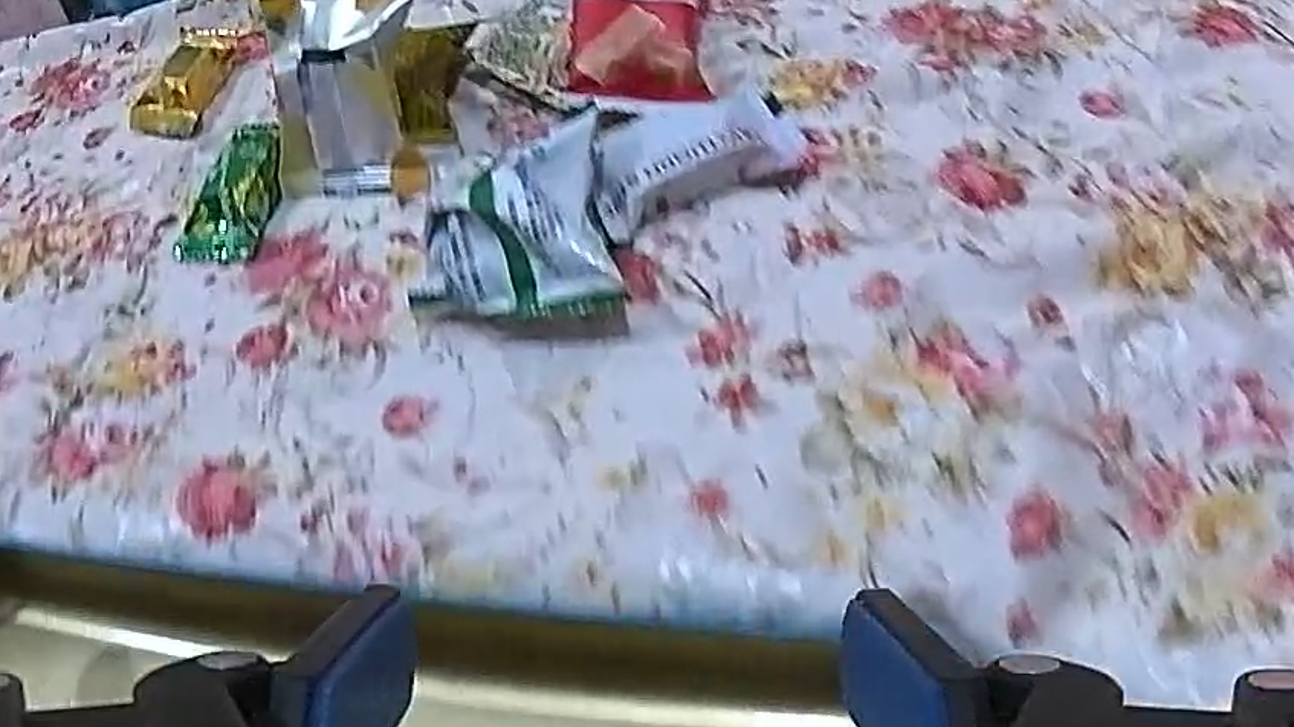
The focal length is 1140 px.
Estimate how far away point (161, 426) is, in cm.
31.1
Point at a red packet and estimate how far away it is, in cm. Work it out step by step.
Location: (637, 8)
Endpoints: (572, 4), (699, 6)
Size in the image = sqrt((699 - 572)^2 + (6 - 4)^2) = 127 px
Actual size: about 4.2 cm
Distance = focal length * actual size / size in the image = 1140 * 4.2 / 127 = 37.7 cm
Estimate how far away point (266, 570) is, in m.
0.27
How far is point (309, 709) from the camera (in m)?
0.10
